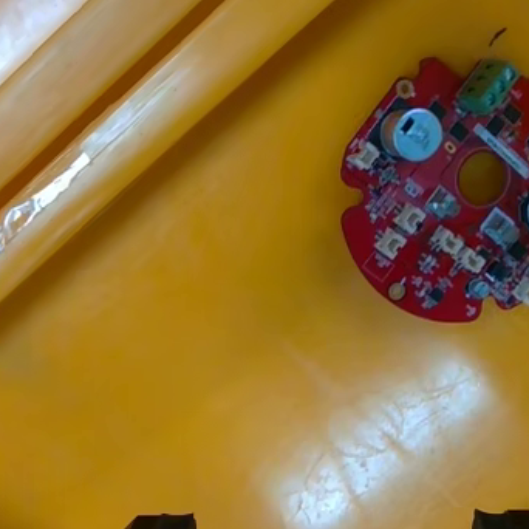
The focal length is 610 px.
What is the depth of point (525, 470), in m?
0.27
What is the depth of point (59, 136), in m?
0.14
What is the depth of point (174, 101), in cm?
13.6
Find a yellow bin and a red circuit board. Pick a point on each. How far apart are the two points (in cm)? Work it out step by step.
Yellow bin: pixel (215, 319), depth ≈ 22.4 cm
Red circuit board: pixel (389, 237), depth ≈ 20.5 cm
Gap in the image plane ≈ 6.9 cm
Depth gap = 22.4 − 20.5 = 1.9 cm
Distance = √(gap in the image plane² + depth gap²) = √(6.9² + 1.9²) = 7.2 cm
